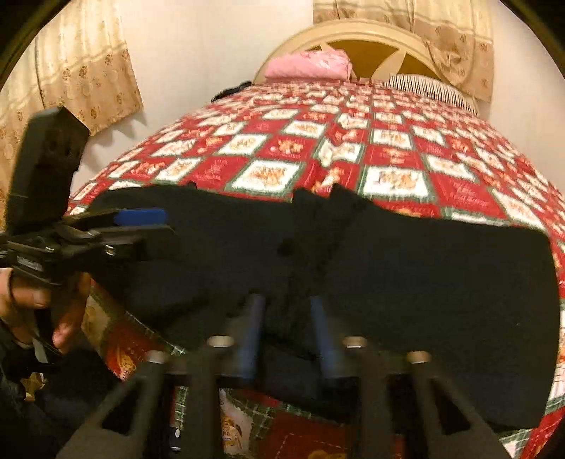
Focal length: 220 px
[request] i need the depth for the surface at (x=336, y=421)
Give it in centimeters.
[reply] 8.8 cm
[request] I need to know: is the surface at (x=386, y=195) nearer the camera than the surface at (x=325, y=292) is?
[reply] no
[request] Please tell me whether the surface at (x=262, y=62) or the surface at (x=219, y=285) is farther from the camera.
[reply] the surface at (x=262, y=62)
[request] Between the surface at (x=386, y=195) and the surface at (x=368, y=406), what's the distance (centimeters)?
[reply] 19.8 cm
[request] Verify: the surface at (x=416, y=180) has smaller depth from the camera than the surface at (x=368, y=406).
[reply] no
